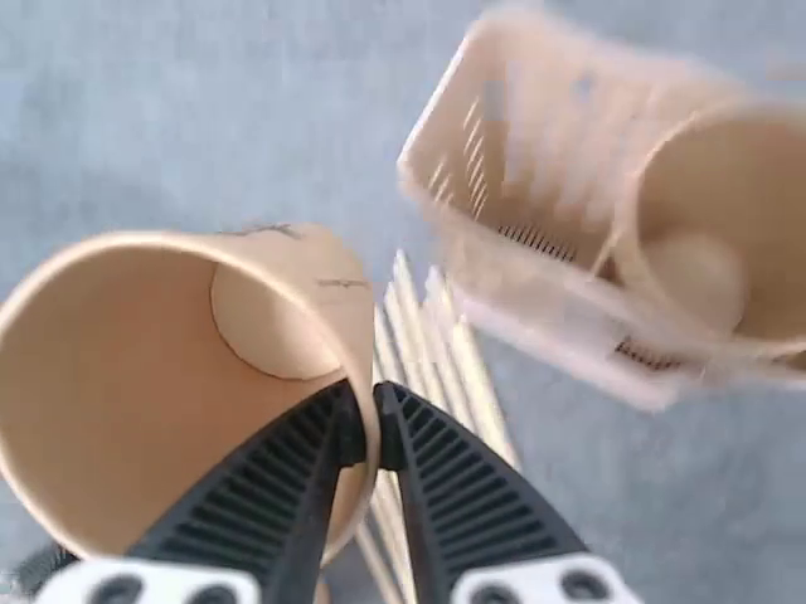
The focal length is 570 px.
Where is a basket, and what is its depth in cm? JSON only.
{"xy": [542, 157], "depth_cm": 26.5}
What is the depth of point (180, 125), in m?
0.40
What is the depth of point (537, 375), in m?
0.33
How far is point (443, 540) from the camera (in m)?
0.09
